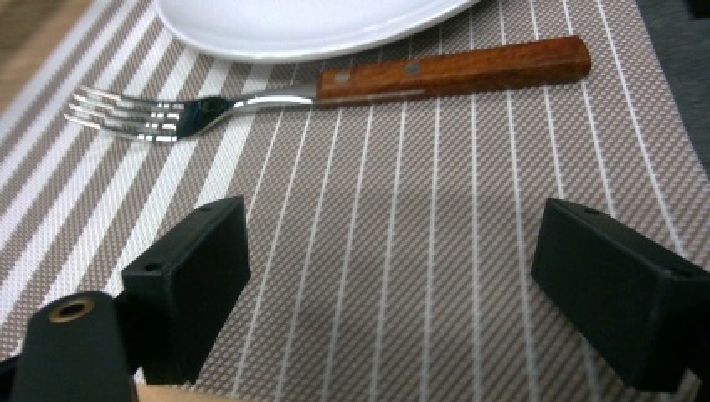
[request] What is the true length of the brown wooden handle, not its size in pixels?
[reply] 0.097 meters
[request] Please check if the brown wooden handle's width goes beyond 0.03 meters. Yes or no?
[reply] no
[request] Give me the range from the camera to the white plate.
[reply] 0.177 meters
[request] Depth reading at the striped placemat?
[reply] 0.103 meters
